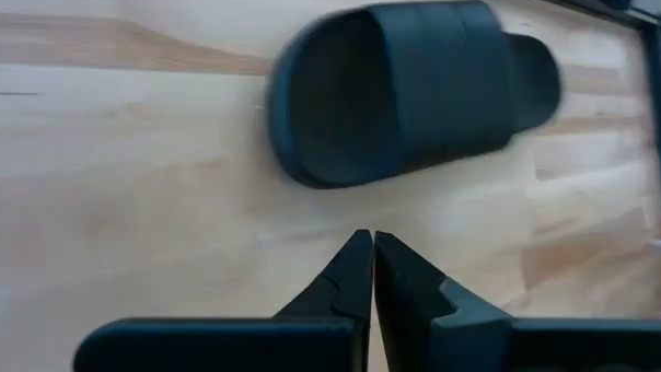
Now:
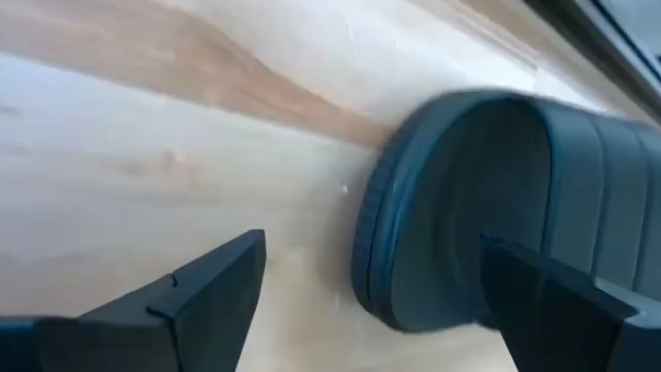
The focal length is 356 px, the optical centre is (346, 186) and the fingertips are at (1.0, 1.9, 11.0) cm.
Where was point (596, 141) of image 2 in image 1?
[422, 25]
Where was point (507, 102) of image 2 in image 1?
[347, 17]
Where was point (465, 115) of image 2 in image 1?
[315, 37]
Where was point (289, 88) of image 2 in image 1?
[196, 49]
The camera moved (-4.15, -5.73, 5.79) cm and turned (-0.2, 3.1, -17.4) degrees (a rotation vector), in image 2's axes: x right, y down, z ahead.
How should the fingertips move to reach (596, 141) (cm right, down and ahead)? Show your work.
Match in image 1: (422, 25)
Lens distortion: small
With the camera's turn undone = (422, 25) rotated by (0.2, -3.1, 17.4) degrees = (447, 53)
Parallax in x = 447 - 596 = -149 px
Pixels from centre = 447 - 346 = 101 px
Depth = (focal length * move right - pixels from centre * move ahead) / parallax = (356 * (-4.15) - 101 * 5.79) / (-149) = (-1477.4 - 584.79) / (-149) = -2062.19 / (-149) = 13.8 cm
Right of the camera: about 9.9 cm
Down from the camera: about -1.8 cm
From the fingertips = (right, down, depth) - fingertips = (9.9, -1.8, 13.8) - (1.0, 1.9, 11.0) = (8.9, -3.7, 2.8) cm
Between the fingers? no
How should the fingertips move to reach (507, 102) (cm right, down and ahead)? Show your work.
Match in image 1: (347, 17)
Lens distortion: small
With the camera's turn undone = (347, 17) rotated by (0.2, -3.1, 17.4) degrees = (379, 21)
Parallax in x = 379 - 507 = -128 px
Pixels from centre = 379 - 346 = 33 px
Depth = (focal length * move right - pixels from centre * move ahead) / parallax = (356 * (-4.15) - 33 * 5.79) / (-128) = (-1477.4 - 191.07) / (-128) = -1668.47 / (-128) = 13.0 cm
Right of the camera = (x - centre x) * depth / focal length = (507 - 346) * 13.0 / 356 = 5.9 cm
Down from the camera = (y - centre y) * depth / focal length = (102 - 186) * 13.0 / 356 = -3.1 cm
From the fingertips = (right, down, depth) - fingertips = (5.9, -3.1, 13.0) - (1.0, 1.9, 11.0) = (4.9, -5.0, 2.0) cm
Between the fingers? no
